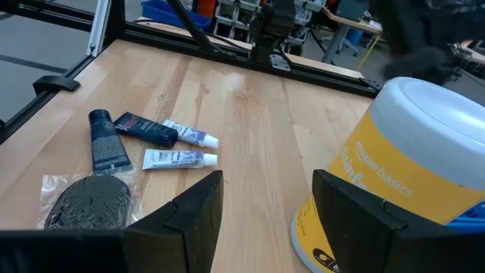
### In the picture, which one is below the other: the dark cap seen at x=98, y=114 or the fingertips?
The fingertips appear below the dark cap seen at x=98, y=114 in the picture.

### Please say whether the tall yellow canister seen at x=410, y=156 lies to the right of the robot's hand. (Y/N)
Y

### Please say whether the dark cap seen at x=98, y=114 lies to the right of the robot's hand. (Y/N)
N

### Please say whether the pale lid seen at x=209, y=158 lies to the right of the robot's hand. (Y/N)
N

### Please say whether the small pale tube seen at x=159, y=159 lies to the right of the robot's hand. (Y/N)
N

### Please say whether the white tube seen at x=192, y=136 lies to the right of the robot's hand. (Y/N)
N

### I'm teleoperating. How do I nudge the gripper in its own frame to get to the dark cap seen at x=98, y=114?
Go 22.0 centimetres left, 3.6 centimetres down and 24.3 centimetres forward.

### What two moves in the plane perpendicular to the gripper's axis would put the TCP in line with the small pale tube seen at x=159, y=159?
You'd move 12.7 centimetres left and 9.2 centimetres down.

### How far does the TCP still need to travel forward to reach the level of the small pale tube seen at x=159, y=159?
Roughly 20.9 centimetres ahead of the tips.

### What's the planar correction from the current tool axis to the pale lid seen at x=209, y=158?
Shift 6.1 centimetres left and 9.7 centimetres down.

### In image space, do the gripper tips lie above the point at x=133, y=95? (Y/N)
N.

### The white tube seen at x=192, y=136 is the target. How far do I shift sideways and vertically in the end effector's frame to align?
Go 9.1 centimetres left and 7.7 centimetres down.

